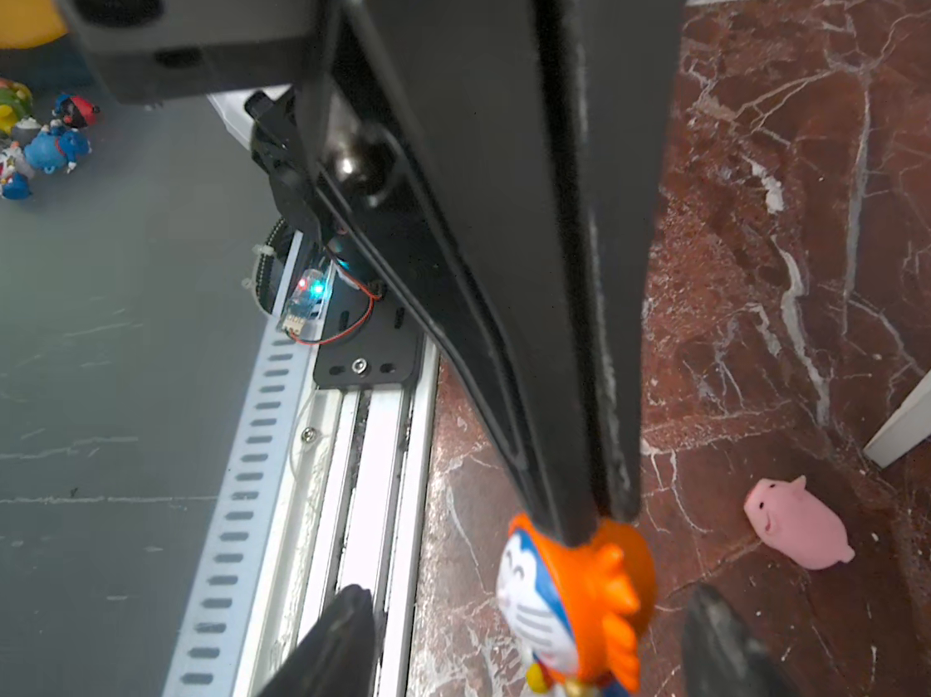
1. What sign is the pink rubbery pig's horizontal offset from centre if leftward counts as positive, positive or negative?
Negative
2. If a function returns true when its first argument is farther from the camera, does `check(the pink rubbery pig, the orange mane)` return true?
Yes
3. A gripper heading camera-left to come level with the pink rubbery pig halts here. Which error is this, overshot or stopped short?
Overshot
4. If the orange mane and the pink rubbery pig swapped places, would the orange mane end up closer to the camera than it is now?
No
